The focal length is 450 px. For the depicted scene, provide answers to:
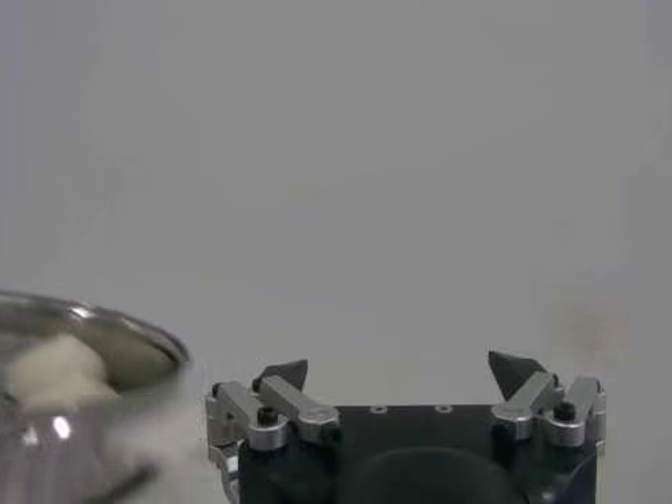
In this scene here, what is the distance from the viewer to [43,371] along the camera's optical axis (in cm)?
43.6

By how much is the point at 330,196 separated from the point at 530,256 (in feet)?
0.963

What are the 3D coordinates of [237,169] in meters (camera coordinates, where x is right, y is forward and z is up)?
(-0.148, 0.706, 0.126)

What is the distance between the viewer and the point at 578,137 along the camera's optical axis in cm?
58.9

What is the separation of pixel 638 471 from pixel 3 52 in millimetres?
1149

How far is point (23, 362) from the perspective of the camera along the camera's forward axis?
451 mm

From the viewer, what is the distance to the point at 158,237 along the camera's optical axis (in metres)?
0.721

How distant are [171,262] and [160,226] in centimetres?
5.9

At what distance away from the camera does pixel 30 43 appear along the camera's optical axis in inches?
31.27

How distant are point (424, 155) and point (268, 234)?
0.841 feet

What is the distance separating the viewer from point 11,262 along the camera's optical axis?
76.4 cm

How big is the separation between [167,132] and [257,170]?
162 millimetres

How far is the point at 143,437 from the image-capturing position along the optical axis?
29.8 centimetres

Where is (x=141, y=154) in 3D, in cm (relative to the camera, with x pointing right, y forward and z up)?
(-30.2, 73.9, 15.3)

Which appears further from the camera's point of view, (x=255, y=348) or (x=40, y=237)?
(x=40, y=237)

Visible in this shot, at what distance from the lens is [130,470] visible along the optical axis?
0.317 meters

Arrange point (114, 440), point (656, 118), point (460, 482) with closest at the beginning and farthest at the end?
1. point (460, 482)
2. point (114, 440)
3. point (656, 118)

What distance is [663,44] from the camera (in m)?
0.574

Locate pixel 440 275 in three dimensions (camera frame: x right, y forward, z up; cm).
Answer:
(14.5, 61.5, -3.3)

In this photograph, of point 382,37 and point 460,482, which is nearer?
point 460,482

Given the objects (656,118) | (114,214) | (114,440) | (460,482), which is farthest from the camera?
(114,214)

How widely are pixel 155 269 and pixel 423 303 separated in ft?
1.349

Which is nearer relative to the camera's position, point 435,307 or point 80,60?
point 435,307
